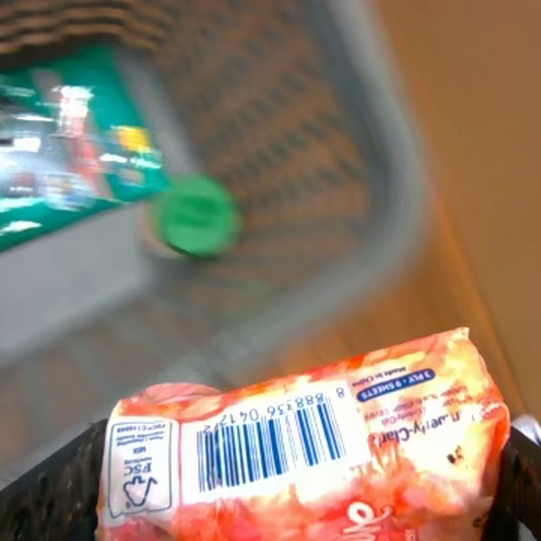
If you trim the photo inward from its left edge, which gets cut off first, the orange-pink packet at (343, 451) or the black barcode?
The black barcode.
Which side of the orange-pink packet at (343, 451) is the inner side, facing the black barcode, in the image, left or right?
Left.
